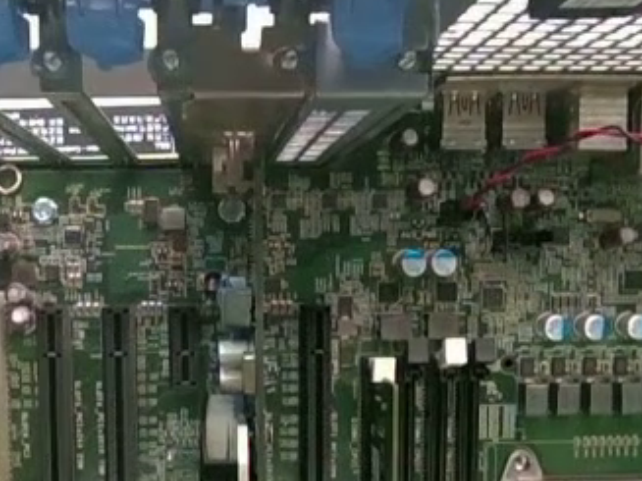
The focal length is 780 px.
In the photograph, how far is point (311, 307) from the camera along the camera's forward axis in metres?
0.242

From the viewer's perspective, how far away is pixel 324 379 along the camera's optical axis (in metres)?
0.243

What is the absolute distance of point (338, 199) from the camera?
0.813ft

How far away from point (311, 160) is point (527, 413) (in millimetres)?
106

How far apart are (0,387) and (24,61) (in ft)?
0.429

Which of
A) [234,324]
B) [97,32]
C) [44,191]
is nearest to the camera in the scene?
[97,32]

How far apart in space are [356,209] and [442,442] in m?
0.079

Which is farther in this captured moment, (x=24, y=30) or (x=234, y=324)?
(x=234, y=324)

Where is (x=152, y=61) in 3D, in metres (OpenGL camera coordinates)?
(-0.029, 0.031, -0.133)

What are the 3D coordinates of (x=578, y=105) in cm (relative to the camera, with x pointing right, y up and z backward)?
(7.2, 3.8, -23.1)

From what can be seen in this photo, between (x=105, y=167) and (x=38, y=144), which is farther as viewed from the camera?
(x=105, y=167)

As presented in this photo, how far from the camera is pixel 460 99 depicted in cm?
23.6

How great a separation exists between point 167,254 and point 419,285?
0.263 feet

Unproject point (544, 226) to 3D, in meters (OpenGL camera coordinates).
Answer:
(0.070, 0.004, -0.257)

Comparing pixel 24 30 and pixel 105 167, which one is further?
pixel 105 167

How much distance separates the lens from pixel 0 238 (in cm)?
22.8

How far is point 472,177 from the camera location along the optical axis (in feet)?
0.829

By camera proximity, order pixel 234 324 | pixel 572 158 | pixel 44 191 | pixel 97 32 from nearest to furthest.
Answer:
pixel 97 32 < pixel 234 324 < pixel 44 191 < pixel 572 158

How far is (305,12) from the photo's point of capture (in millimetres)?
135

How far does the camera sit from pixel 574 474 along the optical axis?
0.256m

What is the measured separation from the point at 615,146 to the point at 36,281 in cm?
17.4

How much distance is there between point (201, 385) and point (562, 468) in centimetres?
12.0

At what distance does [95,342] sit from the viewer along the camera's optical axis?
9.30 inches
